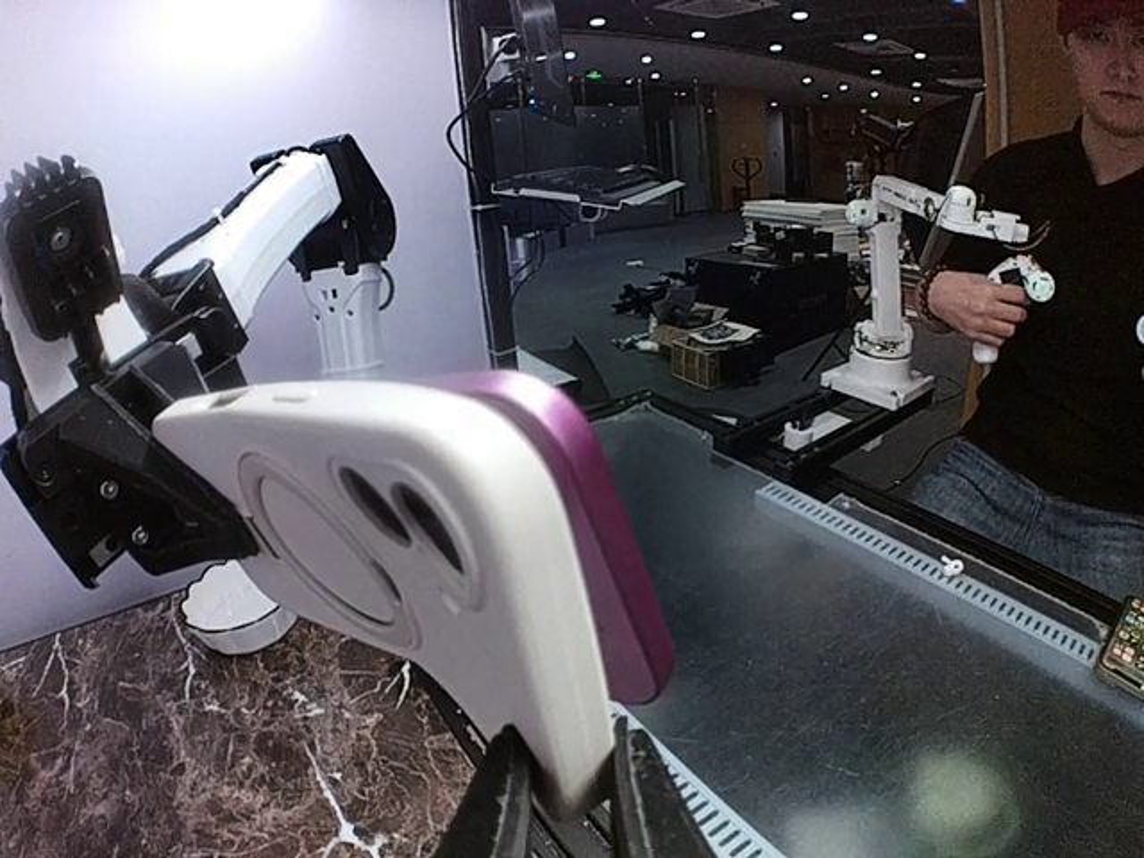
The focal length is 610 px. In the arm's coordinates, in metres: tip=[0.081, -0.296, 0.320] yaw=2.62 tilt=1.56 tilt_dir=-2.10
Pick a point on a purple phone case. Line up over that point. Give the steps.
Purple phone case: at (637, 647)
Spot straight below the gripper: (572, 755)
Gap right in the picture ≈ 0.013 m
Gap up in the picture ≈ 0.010 m
Picture right, in the arm's axes = (cos(yaw), sin(yaw)) = (cos(2.62), sin(2.62)) = (-0.867, 0.498)
Picture up, in the arm's axes = (-sin(yaw), cos(yaw)) = (-0.498, -0.867)
Move = gap right × picture right + gap up × picture up = 0.013 × (-0.867, 0.498) + 0.010 × (-0.498, -0.867) = (-0.016, -0.002) m
New position = tip + move = (0.081, -0.296) + (-0.016, -0.002) = (0.065, -0.298) m
Length of the move = √((-0.016)² + (-0.002)²) = 0.016 m
Lined up to begin with (within 0.02 m)? 0.016 < 0.02, so yes
